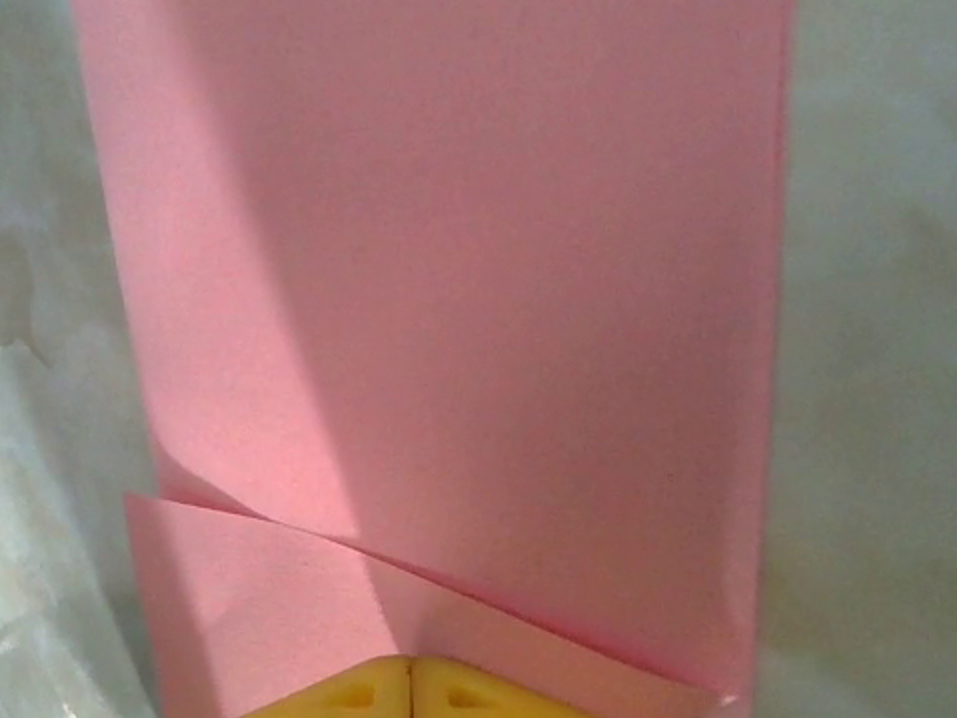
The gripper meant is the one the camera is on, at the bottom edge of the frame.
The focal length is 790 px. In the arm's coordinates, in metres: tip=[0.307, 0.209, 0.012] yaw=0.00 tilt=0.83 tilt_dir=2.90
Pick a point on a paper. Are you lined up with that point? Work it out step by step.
Paper: at (444, 255)
Spot straight below the gripper: (422, 691)
Error right in the picture ≈ 0.004 m
Error up in the picture ≈ 0.052 m
Picture right, in the arm's axes = (cos(yaw), sin(yaw)) = (cos(0.00), sin(0.00)) = (1.000, 0.000)
Picture up, in the arm's axes = (-sin(yaw), cos(yaw)) = (0.000, 1.000)
Move = error right × picture right + error up × picture up = 0.004 × (1.000, 0.000) + 0.052 × (0.000, 1.000) = (0.004, 0.052) m
Target = tip + move = (0.307, 0.209) + (0.004, 0.052) = (0.311, 0.261) m
Length of the move = √(0.004² + 0.052²) = 0.052 m
Lined up (within 0.02 m)? 0.052 ≥ 0.02, so no
